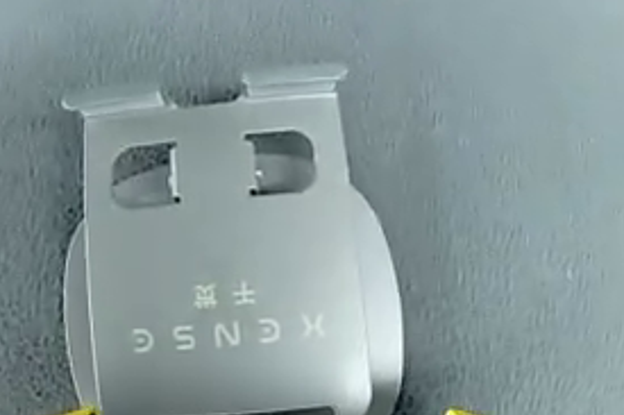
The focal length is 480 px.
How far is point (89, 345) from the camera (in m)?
0.112
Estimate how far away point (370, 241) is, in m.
0.117
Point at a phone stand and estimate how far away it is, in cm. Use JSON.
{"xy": [230, 305], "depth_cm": 9.8}
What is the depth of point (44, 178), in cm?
11.7
